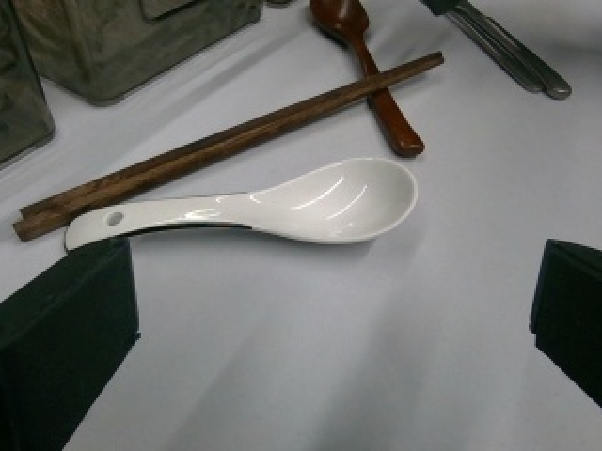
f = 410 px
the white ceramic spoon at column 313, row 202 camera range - 16.9 centimetres
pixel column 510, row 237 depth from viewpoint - 18.8 centimetres
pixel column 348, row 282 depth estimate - 16.0 centimetres
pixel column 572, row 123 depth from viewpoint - 26.0 centimetres
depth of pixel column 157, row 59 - 21.8 centimetres
